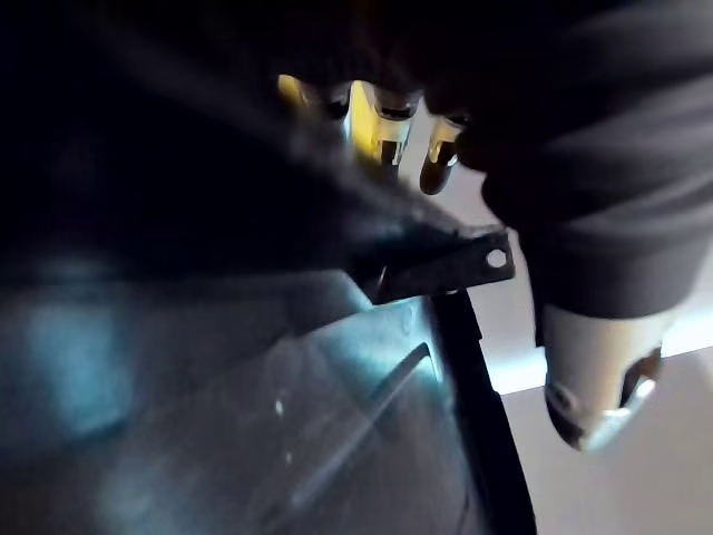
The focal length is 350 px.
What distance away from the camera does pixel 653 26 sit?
0.031 meters

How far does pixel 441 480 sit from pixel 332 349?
76 millimetres

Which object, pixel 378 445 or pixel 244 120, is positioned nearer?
pixel 244 120

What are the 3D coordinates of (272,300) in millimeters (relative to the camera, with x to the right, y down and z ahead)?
(-23, 3, 85)

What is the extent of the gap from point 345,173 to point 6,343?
0.074 m

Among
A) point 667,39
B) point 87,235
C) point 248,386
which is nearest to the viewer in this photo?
point 667,39

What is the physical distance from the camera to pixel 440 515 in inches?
5.00

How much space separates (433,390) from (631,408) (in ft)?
0.250

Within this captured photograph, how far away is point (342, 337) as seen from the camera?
109 mm

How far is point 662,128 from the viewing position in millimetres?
39

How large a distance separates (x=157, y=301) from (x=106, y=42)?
4.2cm

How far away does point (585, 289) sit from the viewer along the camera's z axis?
0.062m

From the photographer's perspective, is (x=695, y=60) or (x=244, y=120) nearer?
(x=695, y=60)

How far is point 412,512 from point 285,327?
3.18 inches

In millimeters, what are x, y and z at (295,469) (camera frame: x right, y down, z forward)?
(-16, 43, 82)

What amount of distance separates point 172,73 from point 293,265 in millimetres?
46

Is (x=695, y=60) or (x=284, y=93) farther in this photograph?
(x=284, y=93)

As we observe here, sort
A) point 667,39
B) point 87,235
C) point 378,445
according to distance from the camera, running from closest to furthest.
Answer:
point 667,39 < point 87,235 < point 378,445

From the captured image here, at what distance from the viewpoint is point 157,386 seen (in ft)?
0.198

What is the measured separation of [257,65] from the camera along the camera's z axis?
0.065m

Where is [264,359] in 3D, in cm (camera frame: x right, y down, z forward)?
(-2.3, 1.7, 8.1)

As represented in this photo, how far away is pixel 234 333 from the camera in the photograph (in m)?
0.075

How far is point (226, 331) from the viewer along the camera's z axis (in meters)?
0.074
